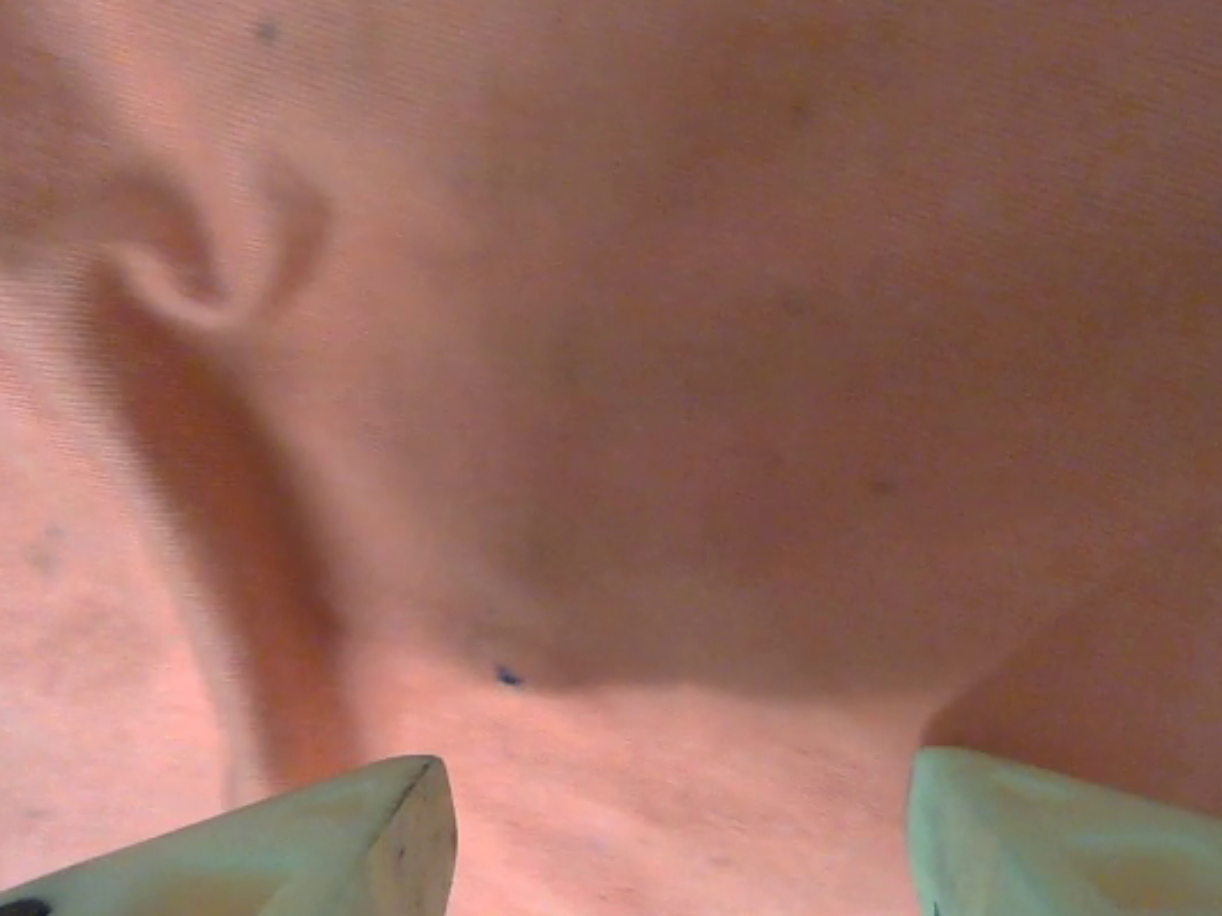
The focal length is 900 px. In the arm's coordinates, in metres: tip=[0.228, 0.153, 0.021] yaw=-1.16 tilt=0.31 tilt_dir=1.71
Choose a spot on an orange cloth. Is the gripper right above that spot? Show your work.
Orange cloth: pixel (808, 334)
Spot straight below the gripper: (708, 726)
Gap right in the picture: about 0.011 m
Gap up in the picture: about 0.047 m
Picture right, in the arm's axes = (cos(yaw), sin(yaw)) = (cos(-1.16), sin(-1.16)) = (0.399, -0.917)
Picture up, in the arm's axes = (-sin(yaw), cos(yaw)) = (0.917, 0.399)
Move = gap right * picture right + gap up * picture up = 0.011 * (0.399, -0.917) + 0.047 * (0.917, 0.399) = (0.047, 0.009) m
New position = tip + move = (0.228, 0.153) + (0.047, 0.009) = (0.275, 0.162) m
Distance to move = sqrt(0.047^2 + 0.009^2) = 0.048 m
Lined up (within 0.02 m)? 0.048 >= 0.02, so no
